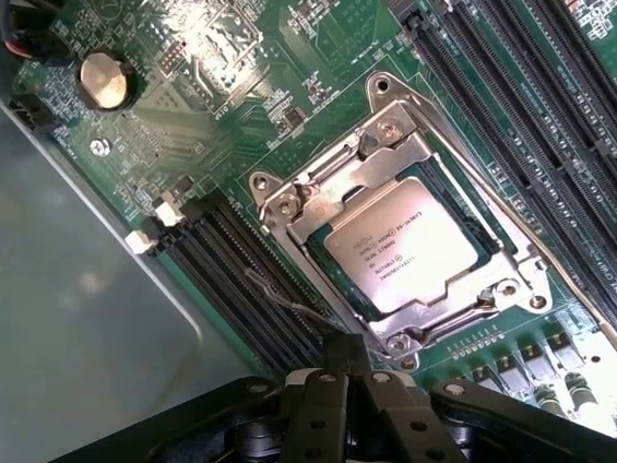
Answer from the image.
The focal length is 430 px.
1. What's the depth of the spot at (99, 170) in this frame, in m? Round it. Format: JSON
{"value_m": 0.18}
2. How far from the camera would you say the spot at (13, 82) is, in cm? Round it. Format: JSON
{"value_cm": 17}
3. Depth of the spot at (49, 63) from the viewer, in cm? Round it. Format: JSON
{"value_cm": 15}
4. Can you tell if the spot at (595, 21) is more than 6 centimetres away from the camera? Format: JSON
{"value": true}
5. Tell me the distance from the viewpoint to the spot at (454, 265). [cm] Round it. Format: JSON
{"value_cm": 15}
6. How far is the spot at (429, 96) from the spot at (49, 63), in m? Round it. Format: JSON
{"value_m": 0.14}
